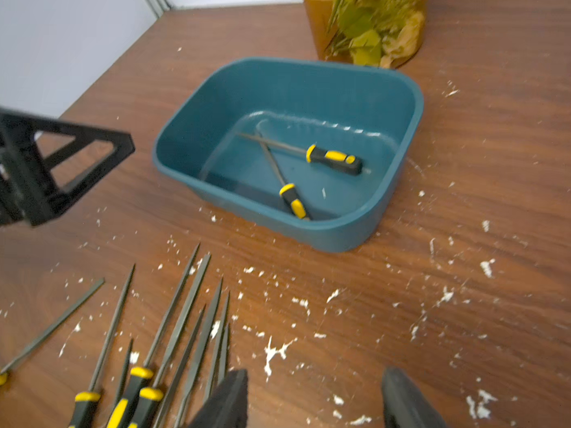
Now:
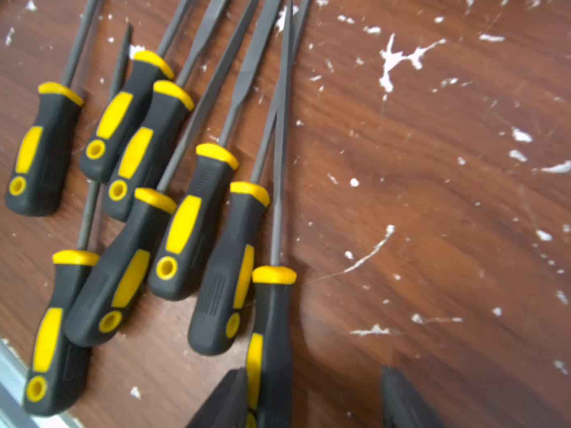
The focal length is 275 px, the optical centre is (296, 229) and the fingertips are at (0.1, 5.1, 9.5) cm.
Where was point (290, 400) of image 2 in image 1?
out of view
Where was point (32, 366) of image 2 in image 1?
out of view
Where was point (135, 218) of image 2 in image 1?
out of view
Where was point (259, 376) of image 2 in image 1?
out of view
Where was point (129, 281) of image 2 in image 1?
out of view
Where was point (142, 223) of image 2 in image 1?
out of view
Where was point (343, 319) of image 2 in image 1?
out of view
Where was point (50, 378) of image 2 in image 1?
out of view
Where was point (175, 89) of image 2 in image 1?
[151, 392]
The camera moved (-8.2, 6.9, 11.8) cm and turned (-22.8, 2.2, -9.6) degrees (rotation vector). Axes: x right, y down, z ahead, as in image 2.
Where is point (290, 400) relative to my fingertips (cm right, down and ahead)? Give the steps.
Match in image 1: out of view, so can't triangulate
Depth by eye ≈ 9.9 cm
Right of the camera ≈ -0.2 cm
Down from the camera ≈ 5.8 cm
From the fingertips = (right, down, depth) − fingertips = (-0.2, 5.8, 9.9) − (0.1, 5.1, 9.5) = (-0.3, 0.7, 0.4) cm
Is that point where the fingertips would close? yes
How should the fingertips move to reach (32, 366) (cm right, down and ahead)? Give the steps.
Match in image 1: out of view, so can't triangulate
Depth by eye ≈ 10.8 cm
Right of the camera ≈ -10.4 cm
Down from the camera ≈ 5.0 cm
From the fingertips = (right, down, depth) − fingertips = (-10.4, 5.0, 10.8) − (0.1, 5.1, 9.5) = (-10.5, -0.1, 1.3) cm
Is that point where the fingertips would close? no
